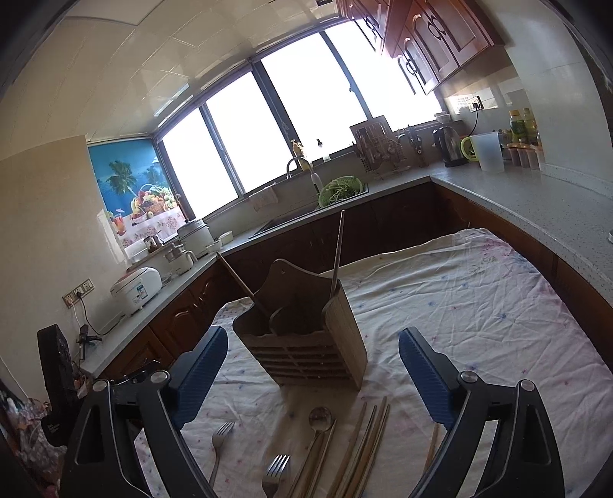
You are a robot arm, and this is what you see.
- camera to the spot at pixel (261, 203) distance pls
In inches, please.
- roughly 74.4 inches
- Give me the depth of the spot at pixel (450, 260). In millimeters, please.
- roughly 440 millimeters
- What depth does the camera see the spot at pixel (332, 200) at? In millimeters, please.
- roughly 1463 millimeters
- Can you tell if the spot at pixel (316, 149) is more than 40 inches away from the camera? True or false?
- true
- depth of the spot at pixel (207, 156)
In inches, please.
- roughly 78.7 inches
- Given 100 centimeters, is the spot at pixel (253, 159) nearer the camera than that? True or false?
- false
